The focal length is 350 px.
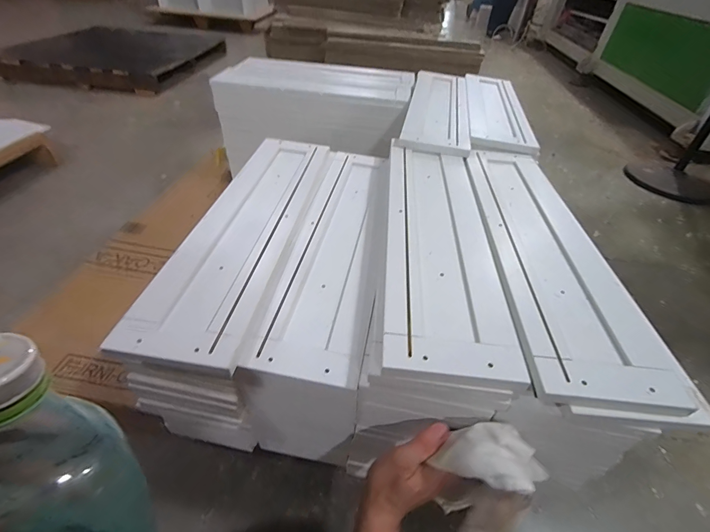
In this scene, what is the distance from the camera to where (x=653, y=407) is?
12.64 inches

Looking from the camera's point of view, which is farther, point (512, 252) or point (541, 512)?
point (541, 512)

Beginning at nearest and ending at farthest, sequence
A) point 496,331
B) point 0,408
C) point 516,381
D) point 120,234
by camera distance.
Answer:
point 0,408 → point 516,381 → point 496,331 → point 120,234

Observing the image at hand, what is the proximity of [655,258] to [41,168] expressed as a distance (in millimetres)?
2189

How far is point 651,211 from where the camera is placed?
4.694 feet

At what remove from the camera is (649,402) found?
0.321m

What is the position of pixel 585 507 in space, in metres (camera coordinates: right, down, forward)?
(0.437, 0.458, 0.656)

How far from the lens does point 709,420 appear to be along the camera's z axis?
0.330 meters

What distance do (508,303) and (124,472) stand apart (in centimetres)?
38.2

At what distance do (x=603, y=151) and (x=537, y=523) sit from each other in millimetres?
1869

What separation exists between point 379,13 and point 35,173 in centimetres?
181.6

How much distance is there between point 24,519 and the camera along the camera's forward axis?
168mm

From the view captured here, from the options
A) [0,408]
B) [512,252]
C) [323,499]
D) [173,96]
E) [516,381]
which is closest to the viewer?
[0,408]

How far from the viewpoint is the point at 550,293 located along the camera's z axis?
428 mm

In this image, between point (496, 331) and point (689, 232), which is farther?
point (689, 232)

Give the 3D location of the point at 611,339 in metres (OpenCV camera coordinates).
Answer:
(0.282, 0.081, 0.381)

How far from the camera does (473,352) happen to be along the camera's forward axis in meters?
0.354

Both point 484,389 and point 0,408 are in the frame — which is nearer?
point 0,408

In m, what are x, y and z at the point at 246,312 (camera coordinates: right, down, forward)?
(-0.130, 0.055, 0.413)

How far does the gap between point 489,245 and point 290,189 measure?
13.58 inches

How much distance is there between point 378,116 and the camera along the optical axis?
0.940 meters

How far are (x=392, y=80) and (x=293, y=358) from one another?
942 mm

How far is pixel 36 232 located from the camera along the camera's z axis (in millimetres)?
1022
